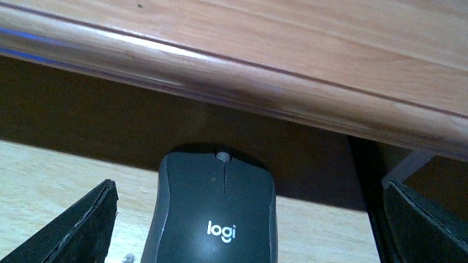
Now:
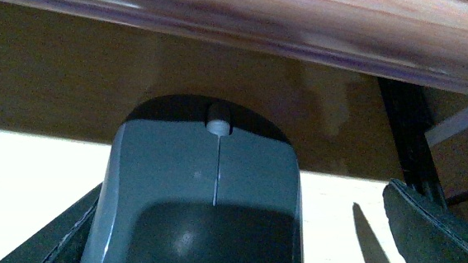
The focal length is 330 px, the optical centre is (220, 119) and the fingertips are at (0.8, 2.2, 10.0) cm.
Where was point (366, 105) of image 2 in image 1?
[339, 160]
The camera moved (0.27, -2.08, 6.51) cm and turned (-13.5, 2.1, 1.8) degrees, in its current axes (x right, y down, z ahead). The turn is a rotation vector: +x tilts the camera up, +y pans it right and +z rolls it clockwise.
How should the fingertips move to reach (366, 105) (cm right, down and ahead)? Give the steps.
Match in image 1: (339, 160)
Lens distortion: small
Without the rotation = (339, 160) rotated by (13.5, -2.1, -1.8) degrees = (325, 78)
Shift in x = 325 − 366 = -41 px
Pixels from centre = 325 − 220 = 105 px
Depth = (focal length × move right − pixels from centre × move ahead) / shift = (330 × 0.27 − 105 × 6.51) / (-41) = (89.1 − 683.55) / (-41) = -594.45 / (-41) = 14.5 cm
Right of the camera = (x − centre x) × depth / focal length = (366 − 220) × 14.5 / 330 = 6.4 cm
Down from the camera = (y − centre y) × depth / focal length = (105 − 119) × 14.5 / 330 = -0.6 cm
Offset = (right, down, depth) − fingertips = (6.4, -0.6, 14.5) − (0.8, 2.2, 10.0) = (5.6, -2.8, 4.5) cm
Between the fingers? no
